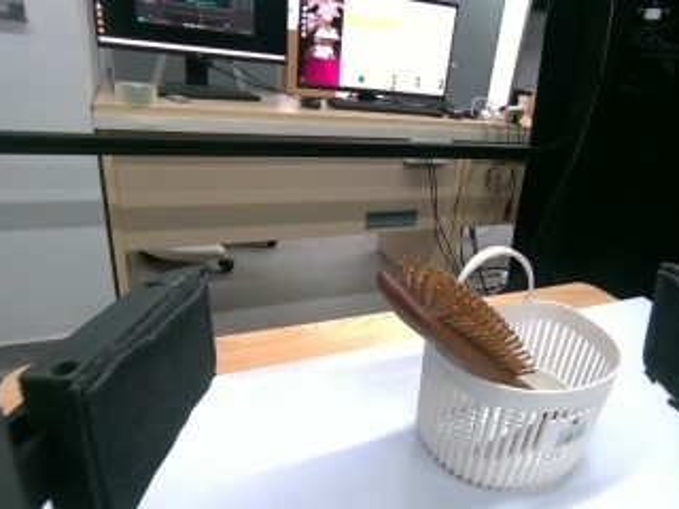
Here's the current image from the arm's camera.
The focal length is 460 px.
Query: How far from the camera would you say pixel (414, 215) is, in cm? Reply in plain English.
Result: From the lens, pixel (414, 215) is about 171.9 cm away.
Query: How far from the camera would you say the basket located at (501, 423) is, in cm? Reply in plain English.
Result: From the lens, the basket located at (501, 423) is about 31.0 cm away.
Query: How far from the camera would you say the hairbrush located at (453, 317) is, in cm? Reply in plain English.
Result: From the lens, the hairbrush located at (453, 317) is about 27.9 cm away.
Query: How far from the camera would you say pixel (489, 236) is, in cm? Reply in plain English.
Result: From the lens, pixel (489, 236) is about 206.4 cm away.
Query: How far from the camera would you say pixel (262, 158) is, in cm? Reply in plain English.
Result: From the lens, pixel (262, 158) is about 142.8 cm away.
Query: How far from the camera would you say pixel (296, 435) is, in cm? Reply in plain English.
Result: From the lens, pixel (296, 435) is about 38.3 cm away.
